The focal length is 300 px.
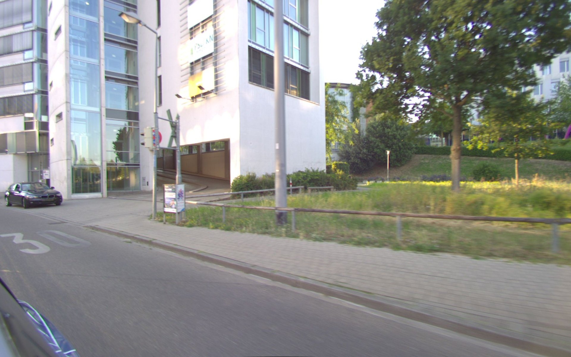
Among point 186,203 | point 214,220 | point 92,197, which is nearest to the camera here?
point 214,220

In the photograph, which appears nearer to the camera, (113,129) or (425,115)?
(425,115)

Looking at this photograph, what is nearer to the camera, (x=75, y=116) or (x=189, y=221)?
(x=189, y=221)

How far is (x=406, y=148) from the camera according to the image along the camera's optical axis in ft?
160

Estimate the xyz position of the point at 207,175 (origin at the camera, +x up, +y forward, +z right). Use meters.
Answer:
(0.30, 36.20, -9.03)

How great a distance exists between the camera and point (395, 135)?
4759cm

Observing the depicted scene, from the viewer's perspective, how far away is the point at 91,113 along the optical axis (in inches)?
888

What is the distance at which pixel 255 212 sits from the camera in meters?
10.1

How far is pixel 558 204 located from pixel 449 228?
3.93 meters

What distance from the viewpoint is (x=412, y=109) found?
15224mm

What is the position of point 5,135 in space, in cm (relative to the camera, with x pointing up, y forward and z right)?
(437, 3150, -2928)

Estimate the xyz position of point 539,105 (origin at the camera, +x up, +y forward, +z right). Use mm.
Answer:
(2546, 10854, 9450)

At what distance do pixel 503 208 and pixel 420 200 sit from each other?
7.09 feet

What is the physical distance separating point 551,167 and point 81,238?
48.7 meters

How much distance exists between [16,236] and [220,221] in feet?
19.3

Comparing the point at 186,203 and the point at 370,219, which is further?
the point at 186,203

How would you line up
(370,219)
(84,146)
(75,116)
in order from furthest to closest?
(84,146) → (75,116) → (370,219)

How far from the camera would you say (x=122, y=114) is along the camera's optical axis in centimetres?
2634

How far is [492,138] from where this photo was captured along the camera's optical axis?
59.5ft

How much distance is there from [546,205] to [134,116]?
93.7ft

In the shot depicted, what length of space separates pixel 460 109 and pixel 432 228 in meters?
7.97

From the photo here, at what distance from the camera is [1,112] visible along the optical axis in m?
31.4

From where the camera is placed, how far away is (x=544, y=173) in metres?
36.3
